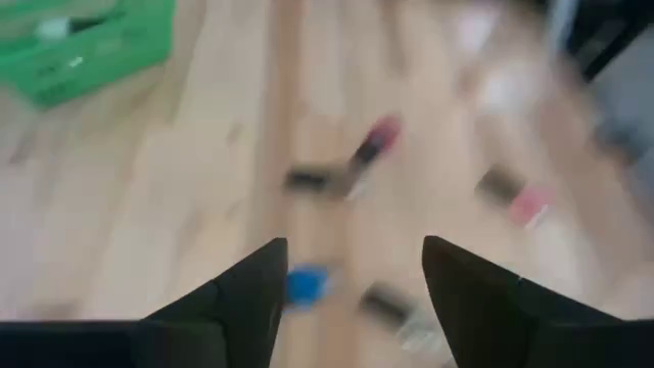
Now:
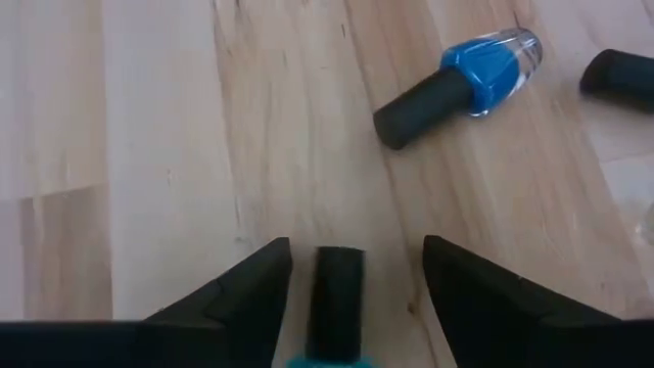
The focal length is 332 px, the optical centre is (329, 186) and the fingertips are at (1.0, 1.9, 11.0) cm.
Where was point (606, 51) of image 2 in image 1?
[373, 284]
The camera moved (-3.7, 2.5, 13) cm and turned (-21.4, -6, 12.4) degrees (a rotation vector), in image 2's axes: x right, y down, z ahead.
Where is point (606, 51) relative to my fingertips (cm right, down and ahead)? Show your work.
Match in image 1: (373, 284)
Lens distortion: small
Corrected for the turn = (373, 284) rotated by (21.4, 6, -12.4) degrees = (414, 143)
Parallax in x = 414 - 606 = -192 px
Pixels from centre = 414 - 329 = 85 px
Depth = (focal length * move right - pixels from centre * move ahead) / parallax = (332 * (-3.7) - 85 * 13) / (-192) = (-1228.4 - 1105) / (-192) = -2333.4 / (-192) = 12.2 cm
Right of the camera: about 10.4 cm
Down from the camera: about -5.0 cm
From the fingertips = (right, down, depth) - fingertips = (10.4, -5.0, 12.2) - (1.0, 1.9, 11.0) = (9.4, -6.9, 1.2) cm
Between the fingers? no
